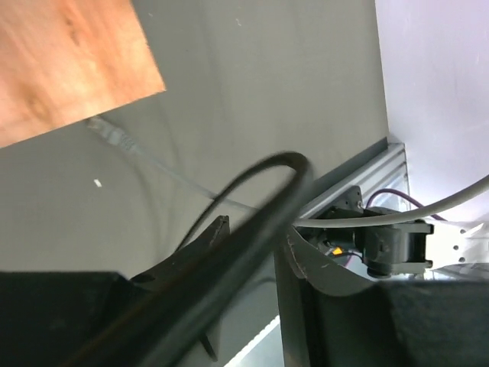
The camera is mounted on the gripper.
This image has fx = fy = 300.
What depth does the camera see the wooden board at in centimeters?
24
